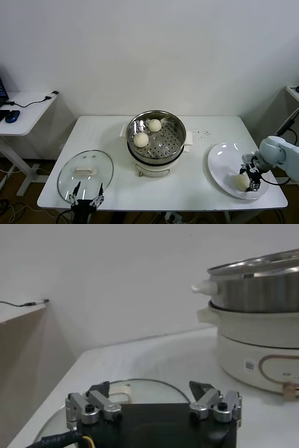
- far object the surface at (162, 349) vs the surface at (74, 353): the surface at (74, 353)
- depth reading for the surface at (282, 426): 28.9 cm
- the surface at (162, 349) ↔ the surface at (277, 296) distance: 39.1 cm
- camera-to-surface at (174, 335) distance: 74.8 cm
